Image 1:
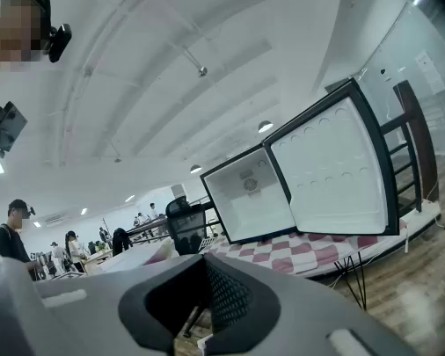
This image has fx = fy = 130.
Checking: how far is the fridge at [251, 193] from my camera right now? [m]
Depth: 0.92 m.

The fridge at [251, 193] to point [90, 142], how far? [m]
Around 4.46 m.

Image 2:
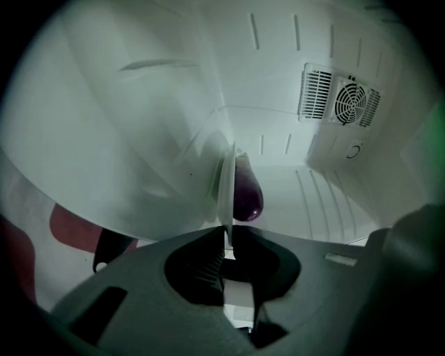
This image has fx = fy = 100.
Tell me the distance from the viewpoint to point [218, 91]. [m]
Roughly 0.15 m.

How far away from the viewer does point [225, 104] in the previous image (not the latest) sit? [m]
The depth is 4.25 m.

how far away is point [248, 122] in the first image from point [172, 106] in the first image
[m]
I get 2.74 m.

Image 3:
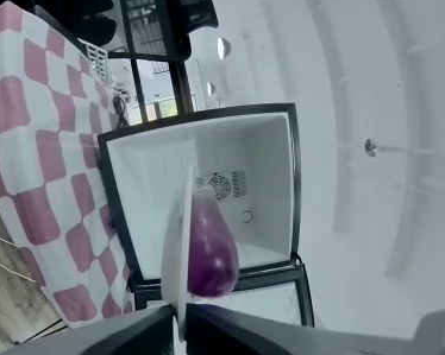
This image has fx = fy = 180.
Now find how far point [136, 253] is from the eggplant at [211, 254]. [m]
It's about 0.38 m.

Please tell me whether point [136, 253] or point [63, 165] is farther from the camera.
The more distant is point [136, 253].

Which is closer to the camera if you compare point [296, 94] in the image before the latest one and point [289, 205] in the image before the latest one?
Closer: point [296, 94] in the image before the latest one

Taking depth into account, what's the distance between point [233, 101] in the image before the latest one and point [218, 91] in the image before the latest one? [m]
0.03 m or so.

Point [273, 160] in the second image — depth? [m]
Estimated at 0.26 m.

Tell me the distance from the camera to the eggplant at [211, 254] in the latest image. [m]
0.13 m from the camera.

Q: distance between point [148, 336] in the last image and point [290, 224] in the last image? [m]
~0.48 m

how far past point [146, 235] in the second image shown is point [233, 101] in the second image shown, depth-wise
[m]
0.11 m more distance.

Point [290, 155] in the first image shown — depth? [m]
That's 0.53 m.

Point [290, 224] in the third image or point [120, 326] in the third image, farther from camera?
It would be point [290, 224] in the third image.

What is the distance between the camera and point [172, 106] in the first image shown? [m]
It's about 3.50 m away.

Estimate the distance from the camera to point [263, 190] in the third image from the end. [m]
The camera is 0.89 m from point [263, 190] in the third image from the end.

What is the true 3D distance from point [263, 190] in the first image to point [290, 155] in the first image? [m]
~0.41 m

